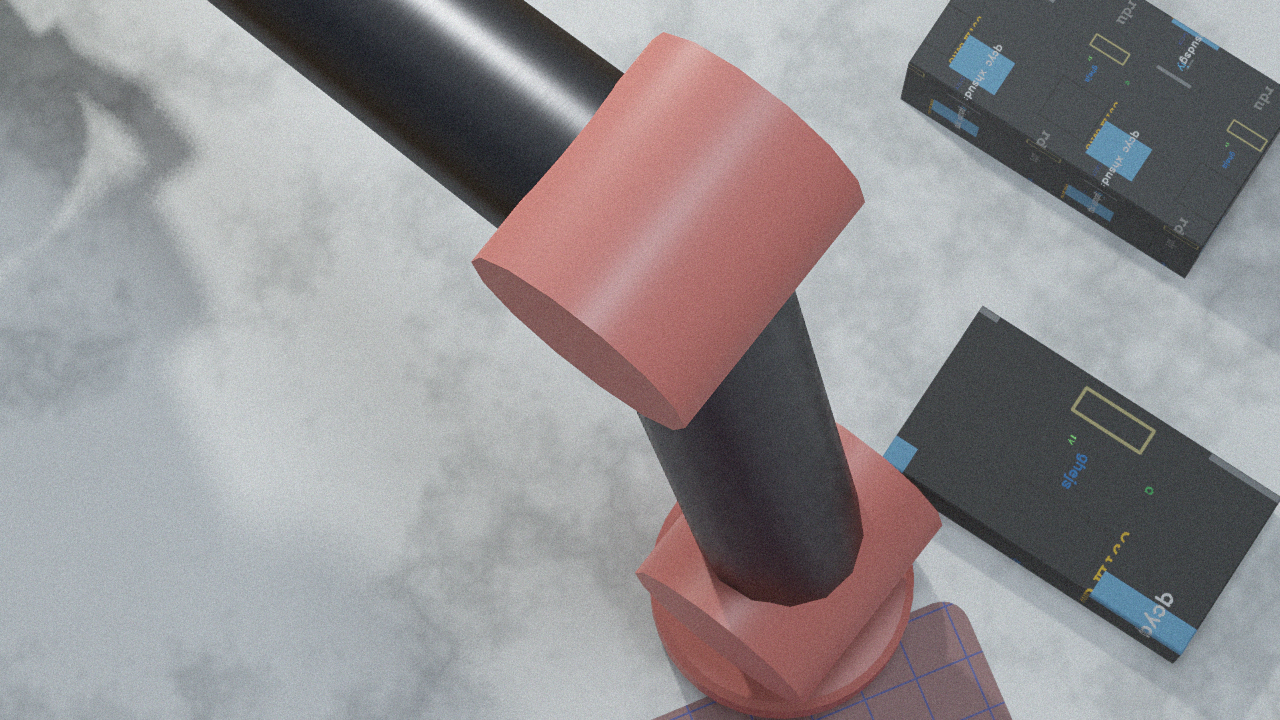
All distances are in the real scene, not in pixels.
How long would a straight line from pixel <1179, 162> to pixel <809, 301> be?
About 0.6 ft.
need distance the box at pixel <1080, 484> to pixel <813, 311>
Looks like 0.5 ft.
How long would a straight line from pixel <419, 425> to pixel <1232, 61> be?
Roughly 1.4 ft.
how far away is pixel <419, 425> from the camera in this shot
Somewhere near 6.7 ft.
